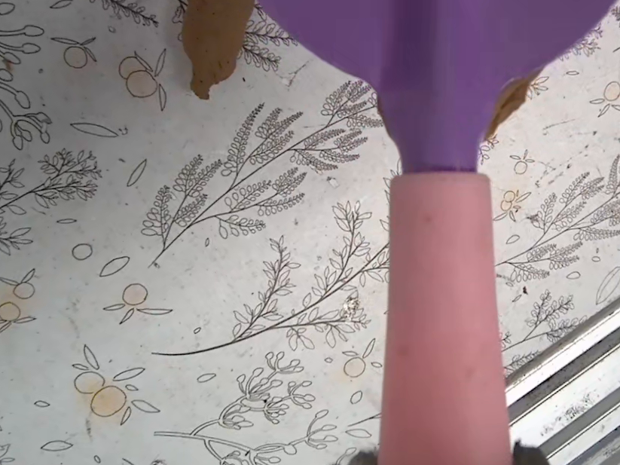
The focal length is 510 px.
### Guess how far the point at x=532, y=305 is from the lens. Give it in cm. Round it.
Depth: 22 cm.

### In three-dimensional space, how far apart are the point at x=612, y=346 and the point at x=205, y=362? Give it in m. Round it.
It's about 0.19 m.

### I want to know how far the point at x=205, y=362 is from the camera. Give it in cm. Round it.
It's 23 cm away.

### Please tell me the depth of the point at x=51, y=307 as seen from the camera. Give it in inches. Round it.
It's about 9 in away.

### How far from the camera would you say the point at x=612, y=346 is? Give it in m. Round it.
The camera is 0.23 m from the point at x=612, y=346.

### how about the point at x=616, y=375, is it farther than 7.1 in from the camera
yep

